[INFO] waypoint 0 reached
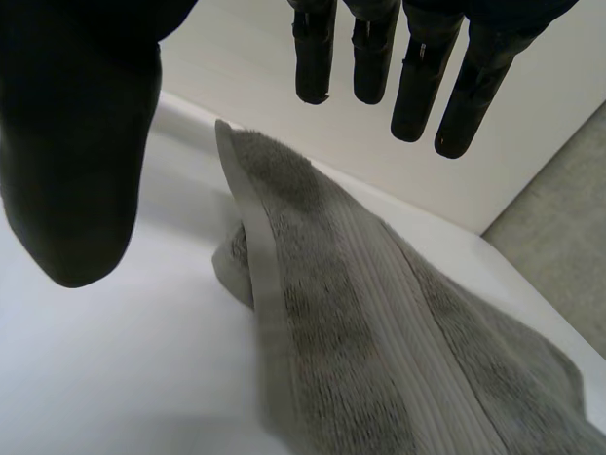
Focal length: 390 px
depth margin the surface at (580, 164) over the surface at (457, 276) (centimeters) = 13.7
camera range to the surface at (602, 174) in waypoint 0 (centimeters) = 70.1
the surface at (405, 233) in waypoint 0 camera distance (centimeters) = 64.0
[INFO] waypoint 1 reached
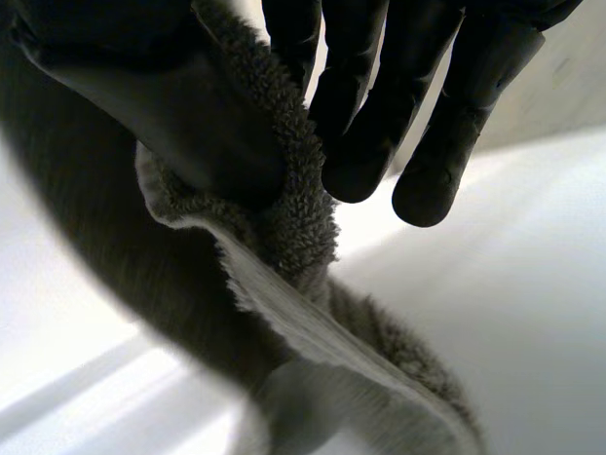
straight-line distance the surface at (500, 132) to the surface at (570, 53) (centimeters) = 14.4
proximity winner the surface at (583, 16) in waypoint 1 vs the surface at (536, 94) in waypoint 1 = surface at (583, 16) in waypoint 1
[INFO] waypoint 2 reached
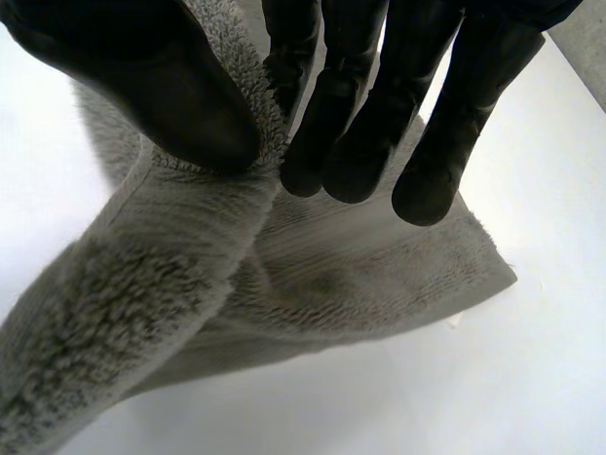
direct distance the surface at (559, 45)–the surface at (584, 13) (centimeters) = 4.6
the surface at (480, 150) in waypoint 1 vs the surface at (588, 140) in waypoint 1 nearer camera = surface at (588, 140) in waypoint 1
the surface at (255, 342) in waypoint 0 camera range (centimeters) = 27.7
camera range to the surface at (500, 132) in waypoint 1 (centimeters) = 62.8
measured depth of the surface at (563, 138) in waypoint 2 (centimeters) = 49.0
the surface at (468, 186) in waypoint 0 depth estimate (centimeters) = 77.1
